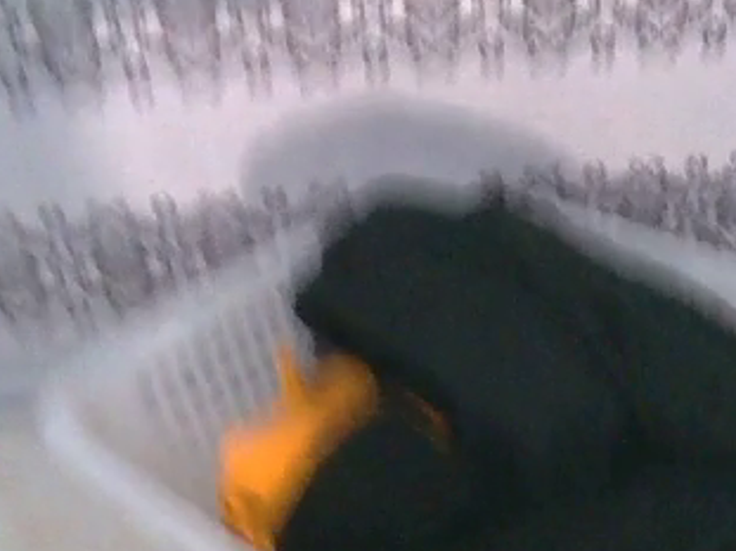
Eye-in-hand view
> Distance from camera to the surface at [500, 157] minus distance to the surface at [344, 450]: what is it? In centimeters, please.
19.1
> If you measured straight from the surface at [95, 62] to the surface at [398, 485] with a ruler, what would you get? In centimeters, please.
28.7
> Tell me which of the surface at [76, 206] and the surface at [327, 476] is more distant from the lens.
surface at [76, 206]
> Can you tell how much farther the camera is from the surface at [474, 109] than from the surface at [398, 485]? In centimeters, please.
19.5
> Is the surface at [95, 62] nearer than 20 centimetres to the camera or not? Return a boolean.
false
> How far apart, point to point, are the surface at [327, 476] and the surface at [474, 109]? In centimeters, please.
25.0
